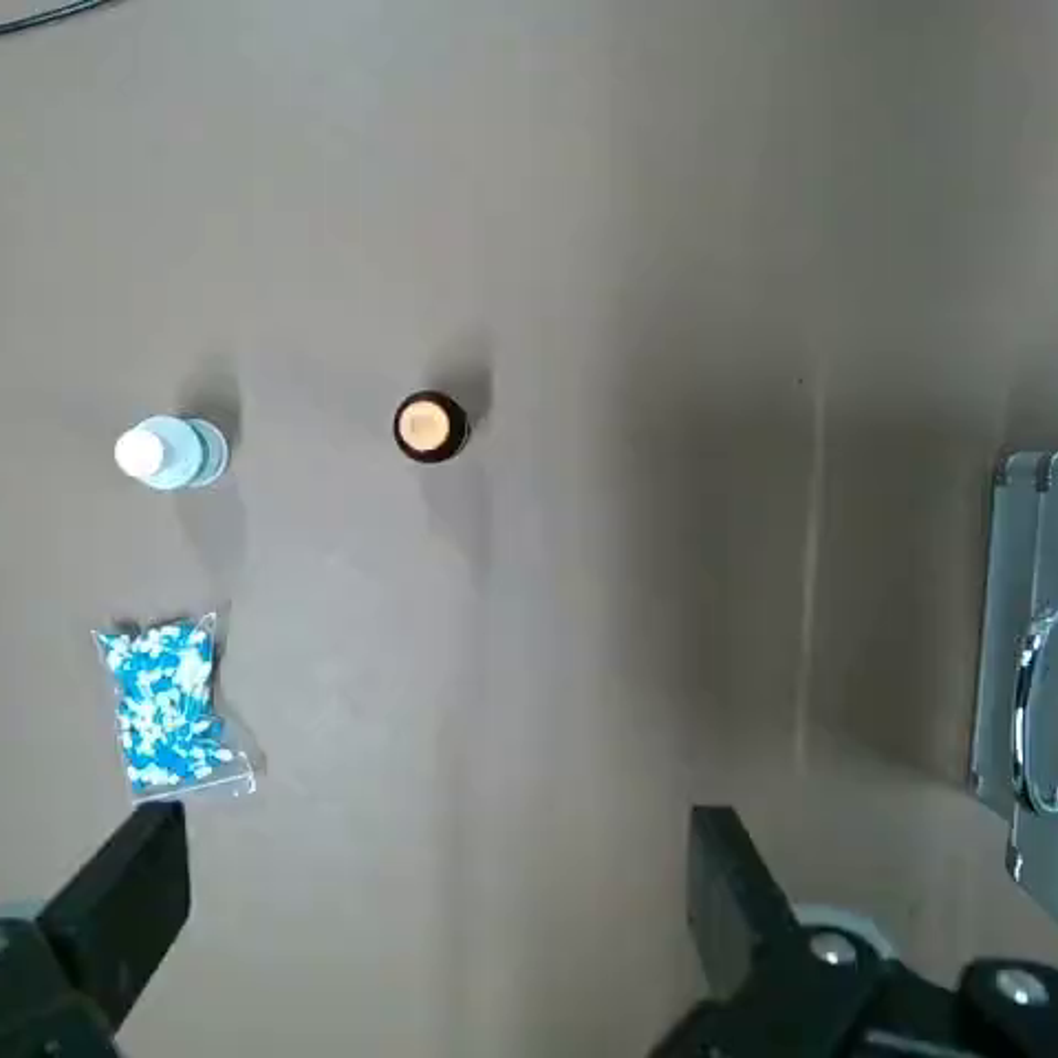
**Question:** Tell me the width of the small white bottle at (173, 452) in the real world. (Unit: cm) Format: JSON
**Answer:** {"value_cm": 5}

